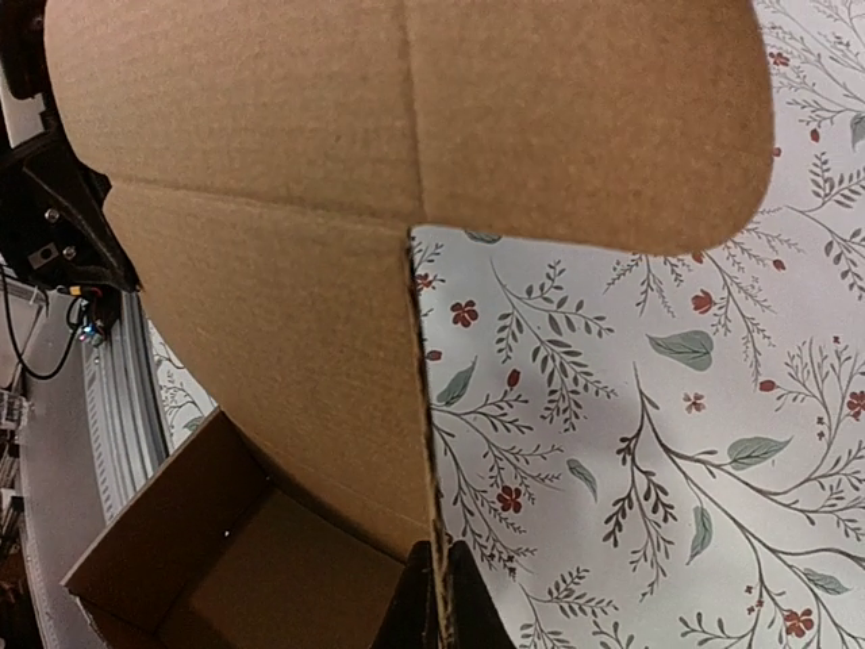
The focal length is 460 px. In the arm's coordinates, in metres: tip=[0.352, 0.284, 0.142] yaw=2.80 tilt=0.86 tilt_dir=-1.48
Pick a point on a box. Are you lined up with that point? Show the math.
Box: pixel (275, 138)
Going straight down, the gripper lands at: (560, 507)
Error right in the image: about 0.005 m (as if seen from straight overhead; perspective puts the point's pixel left of the landing spot)
Error up in the image: about 0.063 m
Image right, in the arm's axes = (cos(yaw), sin(yaw)) = (cos(2.80), sin(2.80)) = (-0.942, 0.335)
Image up, in the arm's axes = (-sin(yaw), cos(yaw)) = (-0.335, -0.942)
Move = error right * image right + error up * image up = 0.005 * (-0.942, 0.335) + 0.063 * (-0.335, -0.942) = (-0.026, -0.058) m
New position = tip + move = (0.352, 0.284) + (-0.026, -0.058) = (0.326, 0.226) m
Distance to move = sqrt((-0.026)^2 + (-0.058)^2) = 0.064 m
Lined up (within 0.02 m)? 0.064 >= 0.02, so no
